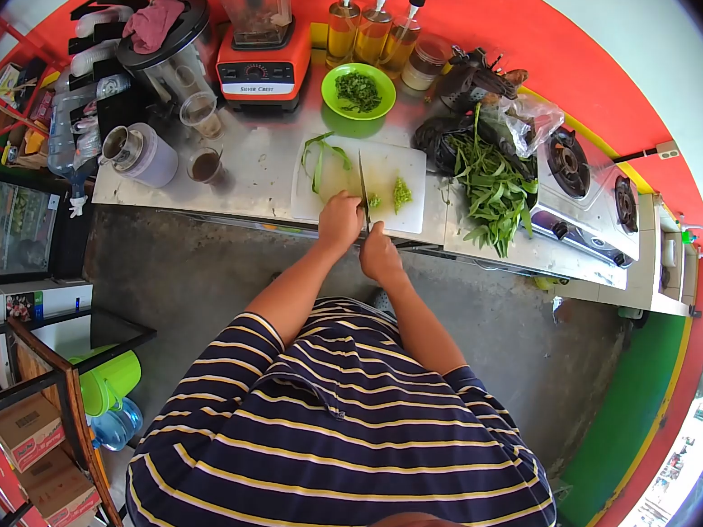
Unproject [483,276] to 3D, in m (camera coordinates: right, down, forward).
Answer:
(0.775, 0.075, 1.492)

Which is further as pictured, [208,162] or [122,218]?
[122,218]

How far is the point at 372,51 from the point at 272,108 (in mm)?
288

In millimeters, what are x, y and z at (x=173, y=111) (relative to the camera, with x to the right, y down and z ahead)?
(-424, -368, 490)

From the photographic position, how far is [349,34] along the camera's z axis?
0.47 metres

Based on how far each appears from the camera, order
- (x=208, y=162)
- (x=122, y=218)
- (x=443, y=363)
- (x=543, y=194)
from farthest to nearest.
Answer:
(x=122, y=218) → (x=543, y=194) → (x=208, y=162) → (x=443, y=363)

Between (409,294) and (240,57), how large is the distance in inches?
23.00

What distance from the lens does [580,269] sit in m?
0.70

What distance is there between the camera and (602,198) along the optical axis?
58.9 centimetres

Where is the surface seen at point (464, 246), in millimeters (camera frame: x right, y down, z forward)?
(282, -44, 654)

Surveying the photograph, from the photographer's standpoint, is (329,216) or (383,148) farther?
(383,148)

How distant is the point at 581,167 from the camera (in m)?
0.57

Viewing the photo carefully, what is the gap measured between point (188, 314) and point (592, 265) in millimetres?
1837

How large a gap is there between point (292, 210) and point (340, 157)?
162 millimetres

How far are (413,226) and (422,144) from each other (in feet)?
0.66

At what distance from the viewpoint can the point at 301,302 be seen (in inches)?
16.38

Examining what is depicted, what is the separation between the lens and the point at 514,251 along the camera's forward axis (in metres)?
0.67

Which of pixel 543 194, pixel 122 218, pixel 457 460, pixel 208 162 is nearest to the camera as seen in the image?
pixel 457 460

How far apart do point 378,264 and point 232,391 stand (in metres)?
0.35

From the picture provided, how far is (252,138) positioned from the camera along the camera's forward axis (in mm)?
590

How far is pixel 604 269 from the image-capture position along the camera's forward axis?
2.276 ft

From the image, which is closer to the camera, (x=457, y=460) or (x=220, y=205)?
(x=457, y=460)

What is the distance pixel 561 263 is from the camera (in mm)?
692
